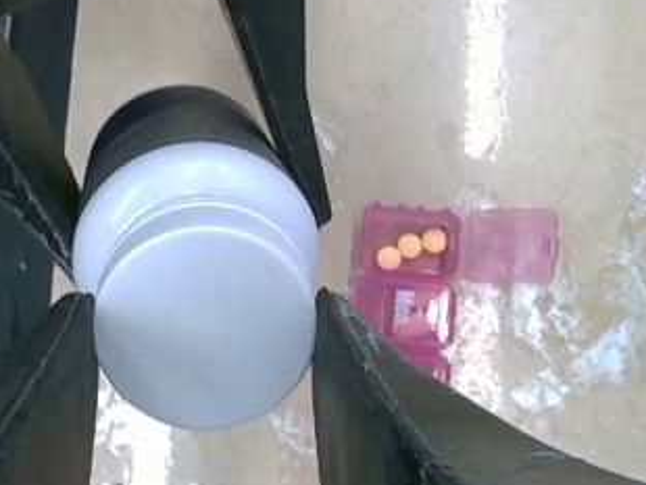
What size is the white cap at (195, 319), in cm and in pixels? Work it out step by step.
Real size ≈ 5.2 cm
Edges: (195, 142), (195, 427)
Apparent size = 427 − 142 = 285 px
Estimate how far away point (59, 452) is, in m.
0.103
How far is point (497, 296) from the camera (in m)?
0.341
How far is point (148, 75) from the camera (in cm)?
37.9
